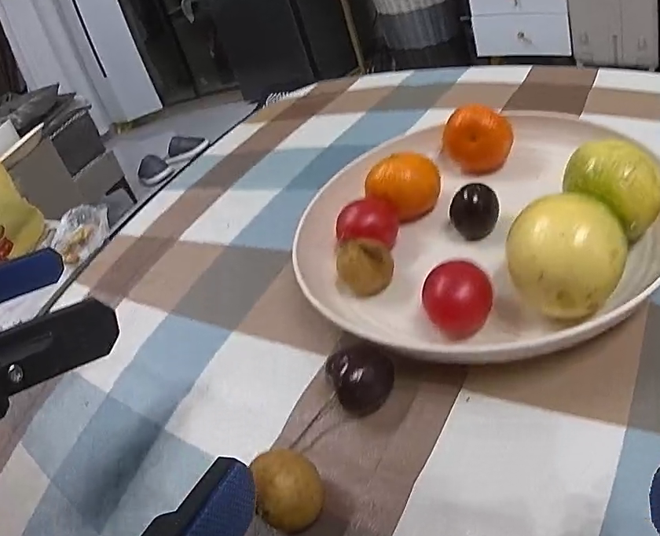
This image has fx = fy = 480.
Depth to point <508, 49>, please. 1.983 m
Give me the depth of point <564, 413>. 0.187 m
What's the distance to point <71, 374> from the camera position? 0.375 m
